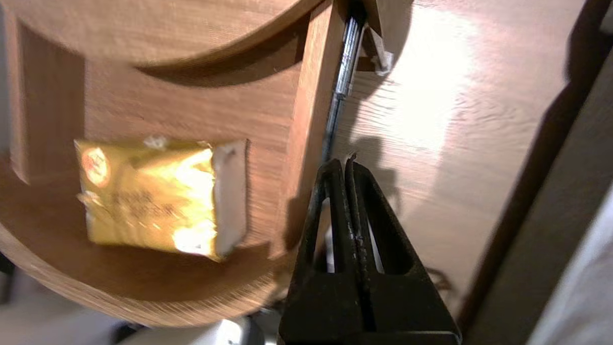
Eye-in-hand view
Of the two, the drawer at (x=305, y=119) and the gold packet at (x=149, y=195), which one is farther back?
the gold packet

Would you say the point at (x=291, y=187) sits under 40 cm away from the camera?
yep

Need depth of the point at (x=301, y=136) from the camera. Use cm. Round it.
23 cm

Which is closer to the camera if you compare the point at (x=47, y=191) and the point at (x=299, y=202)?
the point at (x=299, y=202)

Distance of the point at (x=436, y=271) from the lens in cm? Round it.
82 cm

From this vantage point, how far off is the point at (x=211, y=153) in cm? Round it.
26 cm

